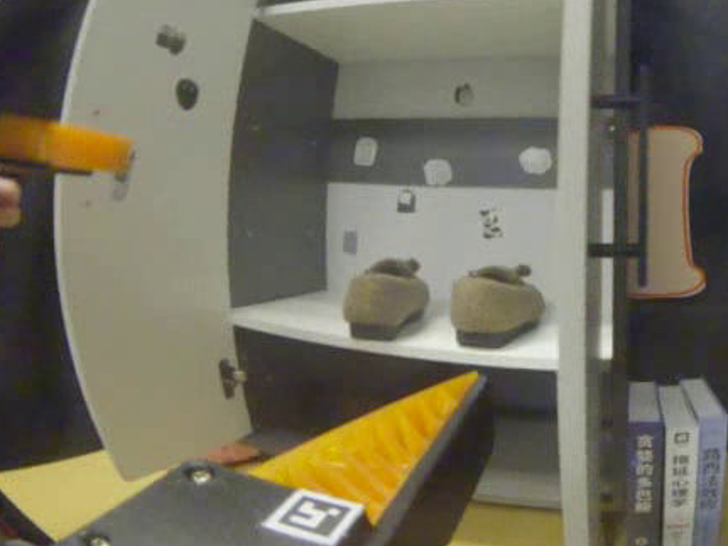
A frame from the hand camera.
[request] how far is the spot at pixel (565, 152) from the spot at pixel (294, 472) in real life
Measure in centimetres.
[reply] about 22.9 centimetres
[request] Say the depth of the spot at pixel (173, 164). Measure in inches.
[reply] about 24.5 inches
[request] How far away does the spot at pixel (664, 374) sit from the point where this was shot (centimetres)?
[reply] about 80.7 centimetres
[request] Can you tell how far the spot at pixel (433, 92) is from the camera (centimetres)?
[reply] about 84.3 centimetres
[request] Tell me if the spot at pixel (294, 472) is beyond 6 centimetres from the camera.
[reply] yes
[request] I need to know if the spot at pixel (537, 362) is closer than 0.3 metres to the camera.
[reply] no
